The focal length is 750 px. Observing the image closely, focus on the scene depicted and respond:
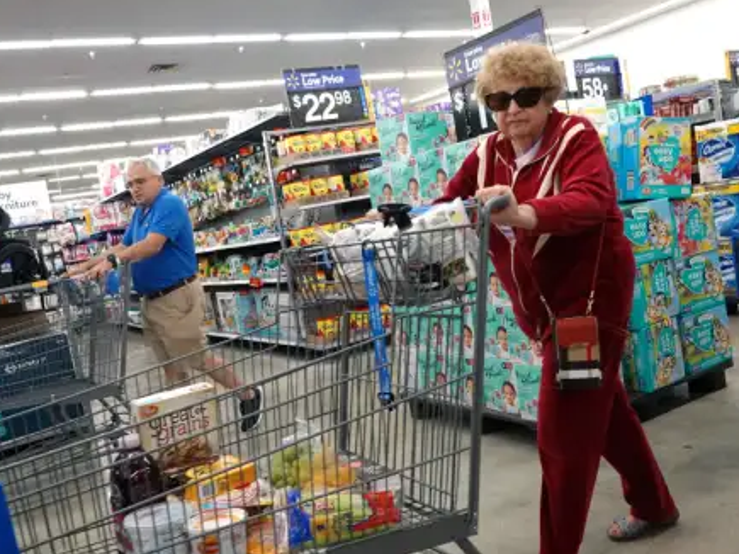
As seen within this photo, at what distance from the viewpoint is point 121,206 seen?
44.8 feet

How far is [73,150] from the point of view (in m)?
22.3

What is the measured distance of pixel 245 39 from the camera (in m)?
13.5

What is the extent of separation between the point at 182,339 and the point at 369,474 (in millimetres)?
3127

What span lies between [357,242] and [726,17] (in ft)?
54.3

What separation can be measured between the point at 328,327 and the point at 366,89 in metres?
5.62

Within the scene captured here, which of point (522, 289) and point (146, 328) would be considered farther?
point (146, 328)

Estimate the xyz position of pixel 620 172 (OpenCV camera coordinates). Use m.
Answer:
(1.26, -0.52, 3.72)

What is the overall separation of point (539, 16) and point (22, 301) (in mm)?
3999

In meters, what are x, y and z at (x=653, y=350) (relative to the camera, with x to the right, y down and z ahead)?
(1.42, 0.37, 3.70)

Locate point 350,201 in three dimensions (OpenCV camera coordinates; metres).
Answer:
(-0.18, -0.75, 7.45)

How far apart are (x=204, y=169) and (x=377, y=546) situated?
934 cm

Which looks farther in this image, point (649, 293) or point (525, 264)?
point (649, 293)

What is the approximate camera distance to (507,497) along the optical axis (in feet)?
10.5

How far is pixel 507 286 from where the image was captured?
7.53ft

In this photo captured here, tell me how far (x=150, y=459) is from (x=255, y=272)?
657 centimetres

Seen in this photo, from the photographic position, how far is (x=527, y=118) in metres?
2.06

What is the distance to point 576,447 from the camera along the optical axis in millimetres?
2108

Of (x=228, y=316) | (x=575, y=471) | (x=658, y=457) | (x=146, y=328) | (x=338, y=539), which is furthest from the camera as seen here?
(x=228, y=316)

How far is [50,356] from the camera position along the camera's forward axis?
14.3ft

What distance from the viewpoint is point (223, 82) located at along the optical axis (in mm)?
16772

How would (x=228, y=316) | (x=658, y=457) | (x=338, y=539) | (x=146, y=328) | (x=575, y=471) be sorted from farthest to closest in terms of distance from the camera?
(x=228, y=316), (x=146, y=328), (x=658, y=457), (x=575, y=471), (x=338, y=539)

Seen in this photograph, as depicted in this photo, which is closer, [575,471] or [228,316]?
[575,471]
